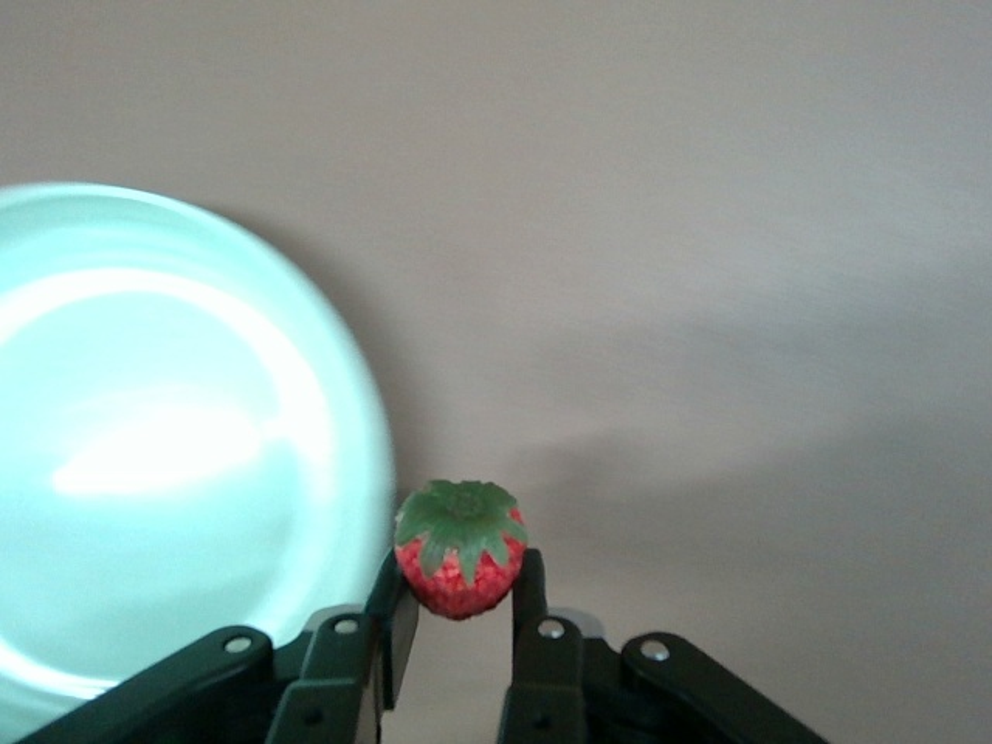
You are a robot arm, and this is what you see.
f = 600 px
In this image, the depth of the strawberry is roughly 13.6 cm.
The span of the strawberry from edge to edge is 3.1 cm.
